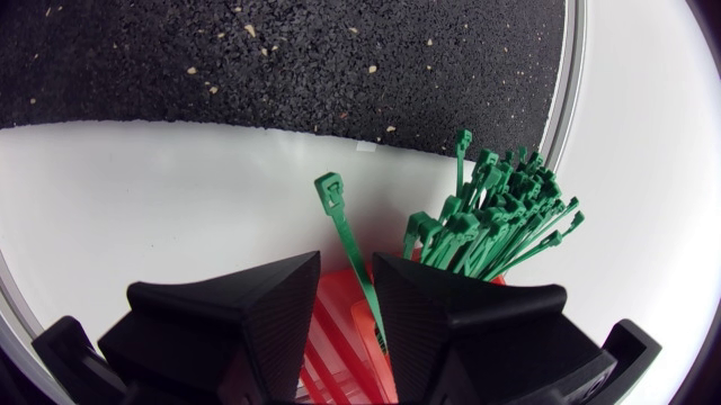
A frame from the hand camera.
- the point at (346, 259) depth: 197 mm
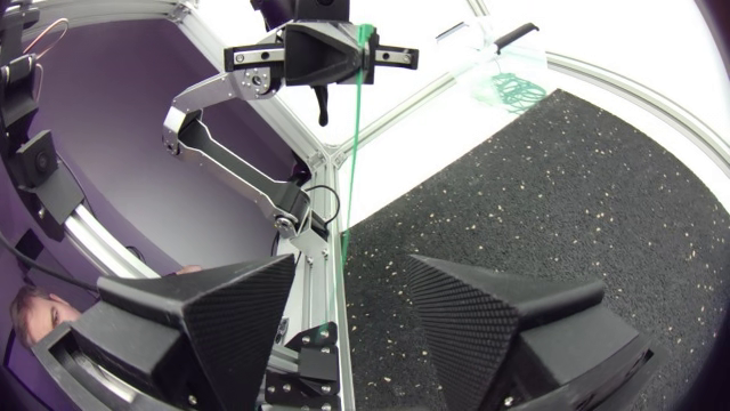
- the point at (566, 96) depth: 372 mm
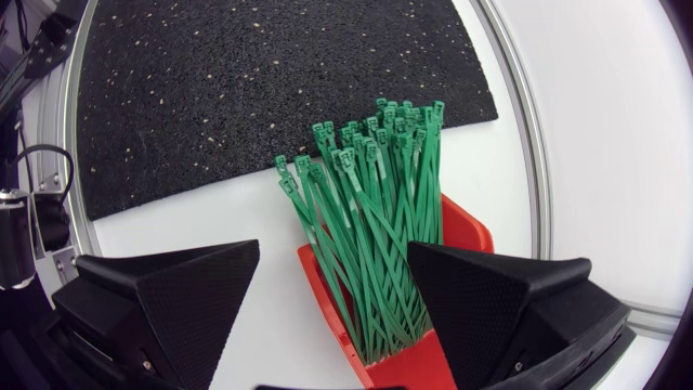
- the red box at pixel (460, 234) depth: 193 mm
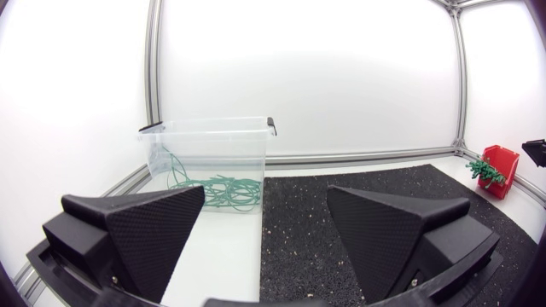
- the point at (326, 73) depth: 580 mm
